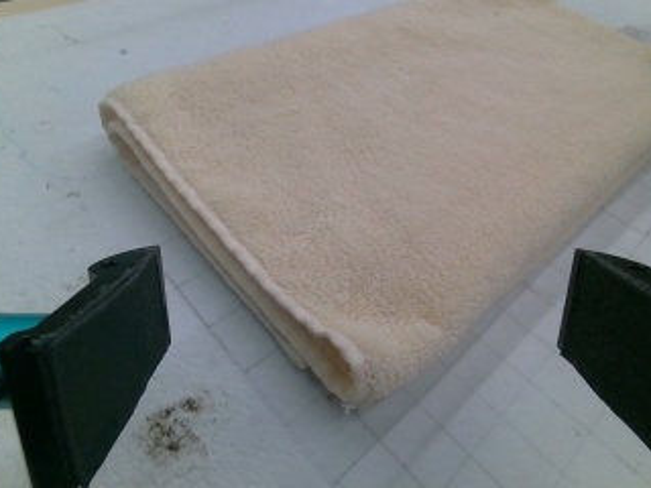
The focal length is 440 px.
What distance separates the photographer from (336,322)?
148 millimetres

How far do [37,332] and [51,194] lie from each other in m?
0.174

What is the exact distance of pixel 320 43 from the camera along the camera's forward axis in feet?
0.874

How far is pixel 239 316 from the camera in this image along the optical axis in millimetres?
173

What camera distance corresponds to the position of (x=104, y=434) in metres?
0.070

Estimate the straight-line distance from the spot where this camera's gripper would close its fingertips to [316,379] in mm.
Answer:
62

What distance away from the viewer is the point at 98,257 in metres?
0.185

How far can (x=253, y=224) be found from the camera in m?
0.172

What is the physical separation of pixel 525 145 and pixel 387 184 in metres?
0.083

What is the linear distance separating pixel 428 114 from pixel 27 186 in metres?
0.203

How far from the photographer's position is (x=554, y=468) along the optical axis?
0.147 meters

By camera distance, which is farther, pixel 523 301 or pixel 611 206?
pixel 611 206

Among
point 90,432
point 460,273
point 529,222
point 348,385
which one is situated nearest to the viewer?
point 90,432

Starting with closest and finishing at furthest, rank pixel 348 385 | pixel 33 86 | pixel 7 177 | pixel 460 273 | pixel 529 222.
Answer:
1. pixel 348 385
2. pixel 460 273
3. pixel 529 222
4. pixel 7 177
5. pixel 33 86

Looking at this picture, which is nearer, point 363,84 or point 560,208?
point 560,208

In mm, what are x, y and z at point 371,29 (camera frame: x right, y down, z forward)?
(30, -139, 286)

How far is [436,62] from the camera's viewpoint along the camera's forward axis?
272mm

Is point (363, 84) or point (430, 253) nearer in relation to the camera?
point (430, 253)

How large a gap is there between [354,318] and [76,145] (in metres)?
0.179

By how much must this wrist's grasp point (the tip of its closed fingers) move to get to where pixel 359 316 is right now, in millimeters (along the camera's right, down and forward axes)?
(4, 18, 42)

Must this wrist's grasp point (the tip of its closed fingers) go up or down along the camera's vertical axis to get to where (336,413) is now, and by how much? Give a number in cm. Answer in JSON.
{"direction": "down", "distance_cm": 5.1}

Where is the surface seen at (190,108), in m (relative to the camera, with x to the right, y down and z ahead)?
(-0.065, -0.065, 0.210)

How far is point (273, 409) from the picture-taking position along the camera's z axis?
0.150 metres

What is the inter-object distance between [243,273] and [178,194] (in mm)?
49

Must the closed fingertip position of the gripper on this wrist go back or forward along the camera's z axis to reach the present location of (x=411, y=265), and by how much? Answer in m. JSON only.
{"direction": "forward", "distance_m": 0.055}

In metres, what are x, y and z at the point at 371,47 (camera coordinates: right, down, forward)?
(0.028, -0.121, 0.272)
